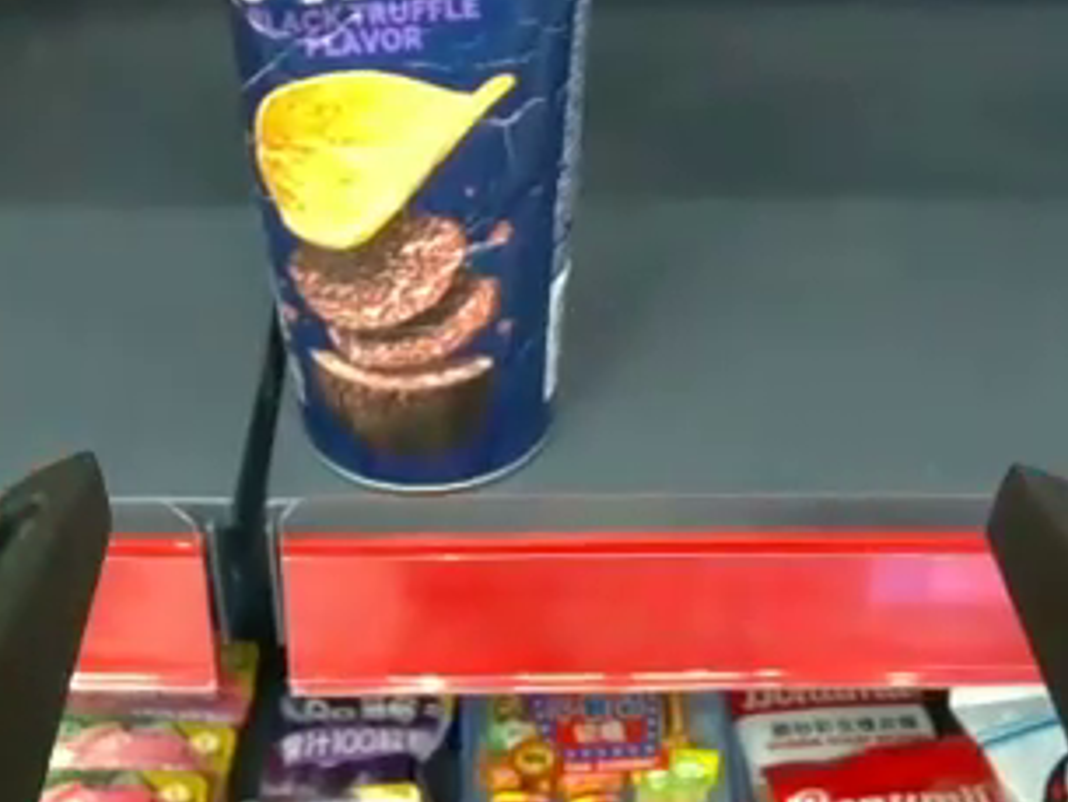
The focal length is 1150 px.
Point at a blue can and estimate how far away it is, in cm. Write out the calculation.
Location: (400, 187)
Edges: (260, 196), (569, 196)
Apparent size = 569 - 260 = 309 px
Real size ~ 6.4 cm
Distance from the camera = focal length * real size / apparent size = 1150 * 6.4 / 309 = 23.8 cm
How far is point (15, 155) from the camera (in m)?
0.398
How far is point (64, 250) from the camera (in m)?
0.360
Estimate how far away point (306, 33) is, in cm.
20.6
